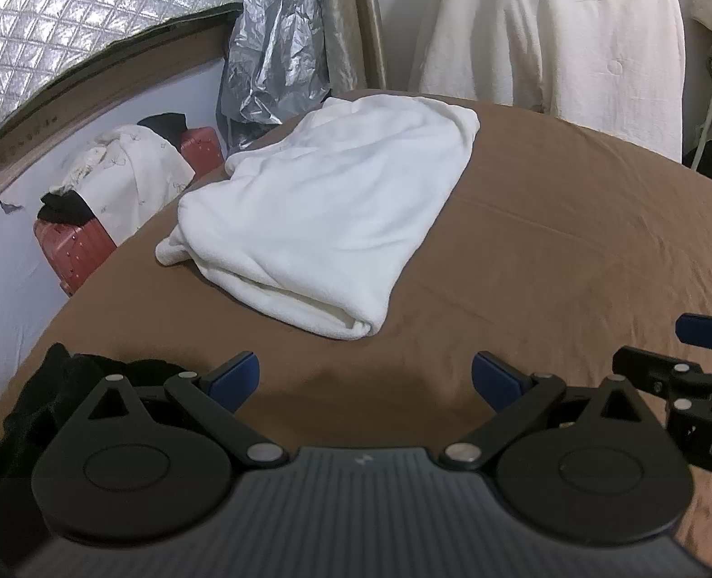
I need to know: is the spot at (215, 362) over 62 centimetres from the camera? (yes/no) No
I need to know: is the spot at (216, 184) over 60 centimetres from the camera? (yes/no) No
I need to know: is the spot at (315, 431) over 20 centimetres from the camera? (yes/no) Yes
